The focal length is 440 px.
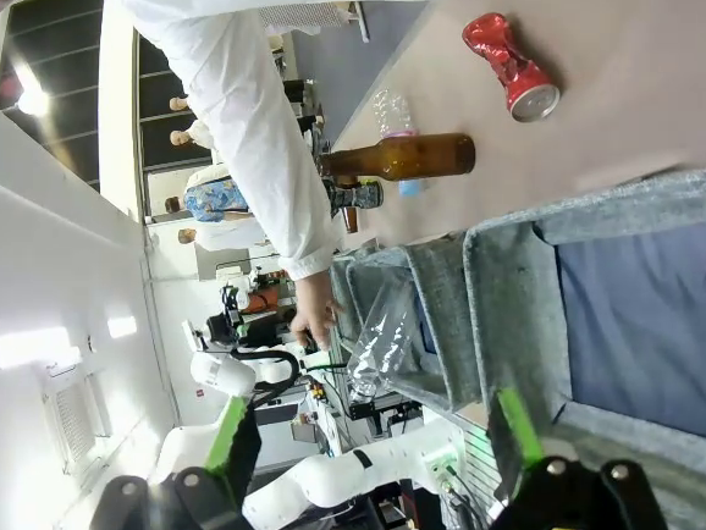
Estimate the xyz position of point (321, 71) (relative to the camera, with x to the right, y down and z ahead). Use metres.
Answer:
(-0.321, -1.941, 4.093)

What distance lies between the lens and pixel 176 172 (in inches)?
241.38

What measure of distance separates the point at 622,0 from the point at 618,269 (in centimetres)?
22.3

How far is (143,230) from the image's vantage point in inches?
237.69

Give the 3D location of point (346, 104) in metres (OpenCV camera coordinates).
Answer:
(-0.062, -1.359, 3.536)

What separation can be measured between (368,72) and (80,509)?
11.731 feet

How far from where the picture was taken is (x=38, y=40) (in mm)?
4780

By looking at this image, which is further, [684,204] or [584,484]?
[684,204]

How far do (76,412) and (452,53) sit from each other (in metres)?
3.320

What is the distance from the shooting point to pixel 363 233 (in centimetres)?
103.4

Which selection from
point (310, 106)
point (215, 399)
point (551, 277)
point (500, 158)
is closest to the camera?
point (551, 277)

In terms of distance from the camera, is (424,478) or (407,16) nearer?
(424,478)

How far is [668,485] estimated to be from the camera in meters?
0.234

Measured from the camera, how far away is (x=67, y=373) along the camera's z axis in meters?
2.679

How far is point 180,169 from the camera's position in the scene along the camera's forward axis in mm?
6142

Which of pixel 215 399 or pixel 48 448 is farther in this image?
pixel 215 399

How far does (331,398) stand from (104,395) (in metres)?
2.124

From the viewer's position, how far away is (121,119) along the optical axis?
218.91 inches

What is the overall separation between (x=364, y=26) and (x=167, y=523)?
319.6 cm

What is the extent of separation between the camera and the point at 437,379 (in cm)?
66.3

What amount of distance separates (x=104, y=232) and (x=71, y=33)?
358.5 cm

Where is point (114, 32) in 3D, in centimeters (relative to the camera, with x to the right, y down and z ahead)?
(-376.4, -366.1, 547.2)

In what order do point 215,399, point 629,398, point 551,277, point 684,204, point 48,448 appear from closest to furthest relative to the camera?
1. point 684,204
2. point 629,398
3. point 551,277
4. point 48,448
5. point 215,399
